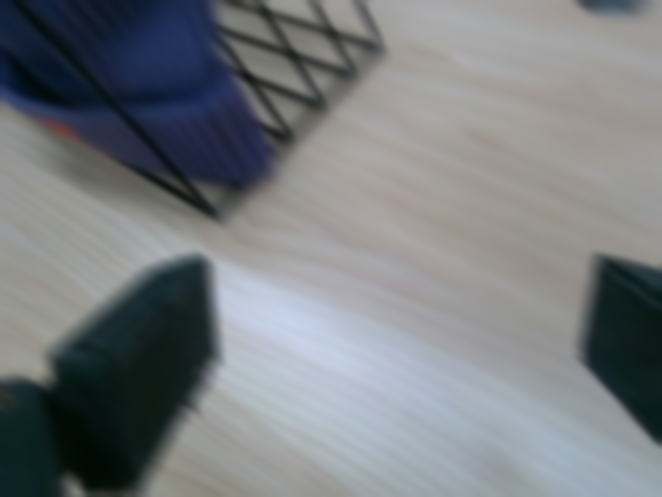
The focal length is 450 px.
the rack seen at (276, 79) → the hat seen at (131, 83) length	11.2 centimetres.
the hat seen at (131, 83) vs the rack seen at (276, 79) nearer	The hat.
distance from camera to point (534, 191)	21.4 centimetres.
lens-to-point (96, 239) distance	25.0 centimetres.
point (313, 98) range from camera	27.8 centimetres.
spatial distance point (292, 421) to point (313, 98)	18.9 centimetres.
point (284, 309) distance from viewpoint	20.6 centimetres.
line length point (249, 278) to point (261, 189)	5.5 centimetres.
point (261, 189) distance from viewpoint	24.8 centimetres.
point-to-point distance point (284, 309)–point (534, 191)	13.3 centimetres.
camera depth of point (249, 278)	21.9 centimetres.
